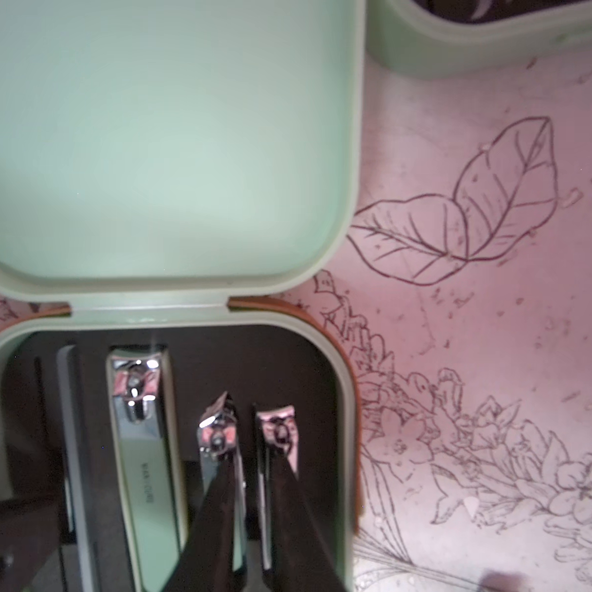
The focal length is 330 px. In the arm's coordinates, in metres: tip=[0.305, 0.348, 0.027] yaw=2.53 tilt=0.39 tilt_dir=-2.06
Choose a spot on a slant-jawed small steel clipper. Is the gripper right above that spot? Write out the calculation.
Slant-jawed small steel clipper: pixel (219, 426)
Where the gripper would land: (253, 470)
Error right in the picture: about -0.010 m
Error up in the picture: about 0.013 m
Picture right, in the arm's axes = (cos(yaw), sin(yaw)) = (cos(2.53), sin(2.53)) = (-0.819, 0.574)
Picture up, in the arm's axes = (-sin(yaw), cos(yaw)) = (-0.574, -0.819)
Move = error right * picture right + error up * picture up = -0.010 * (-0.819, 0.574) + 0.013 * (-0.574, -0.819) = (0.001, -0.016) m
Goal = tip + move = (0.305, 0.348) + (0.001, -0.016) = (0.306, 0.332) m
Length of the move = sqrt(0.001^2 + (-0.016)^2) = 0.016 m
Lined up (within 0.02 m)? 0.016 < 0.02, so yes
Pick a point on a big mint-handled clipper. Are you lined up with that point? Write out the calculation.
Big mint-handled clipper: pixel (143, 461)
Where the gripper would land: (253, 470)
Error right in the picture: about -0.032 m
Error up in the picture: about 0.003 m
Picture right, in the arm's axes = (cos(yaw), sin(yaw)) = (cos(2.53), sin(2.53)) = (-0.819, 0.574)
Picture up, in the arm's axes = (-sin(yaw), cos(yaw)) = (-0.574, -0.819)
Move = error right * picture right + error up * picture up = -0.032 * (-0.819, 0.574) + 0.003 * (-0.574, -0.819) = (0.024, -0.021) m
Goal = tip + move = (0.305, 0.348) + (0.024, -0.021) = (0.329, 0.327) m
Length of the move = sqrt(0.024^2 + (-0.021)^2) = 0.032 m
Lined up (within 0.02 m)? 0.032 >= 0.02, so no
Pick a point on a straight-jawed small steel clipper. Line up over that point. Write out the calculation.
Straight-jawed small steel clipper: pixel (277, 426)
Where the gripper would land: (253, 470)
Error right in the picture: about 0.007 m
Error up in the picture: about 0.013 m
Picture right, in the arm's axes = (cos(yaw), sin(yaw)) = (cos(2.53), sin(2.53)) = (-0.819, 0.574)
Picture up, in the arm's axes = (-sin(yaw), cos(yaw)) = (-0.574, -0.819)
Move = error right * picture right + error up * picture up = 0.007 * (-0.819, 0.574) + 0.013 * (-0.574, -0.819) = (-0.013, -0.007) m
Goal = tip + move = (0.305, 0.348) + (-0.013, -0.007) = (0.292, 0.341) m
Length of the move = sqrt((-0.013)^2 + (-0.007)^2) = 0.015 m
Lined up already (within 0.02 m)? 0.015 < 0.02, so yes
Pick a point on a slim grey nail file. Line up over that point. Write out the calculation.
Slim grey nail file: pixel (69, 410)
Where the gripper would land: (253, 470)
Error right in the picture: about -0.053 m
Error up in the picture: about 0.018 m
Picture right, in the arm's axes = (cos(yaw), sin(yaw)) = (cos(2.53), sin(2.53)) = (-0.819, 0.574)
Picture up, in the arm's axes = (-sin(yaw), cos(yaw)) = (-0.574, -0.819)
Move = error right * picture right + error up * picture up = -0.053 * (-0.819, 0.574) + 0.018 * (-0.574, -0.819) = (0.033, -0.045) m
Goal = tip + move = (0.305, 0.348) + (0.033, -0.045) = (0.338, 0.303) m
Length of the move = sqrt(0.033^2 + (-0.045)^2) = 0.056 m
Lined up already (within 0.02 m)? 0.056 >= 0.02, so no
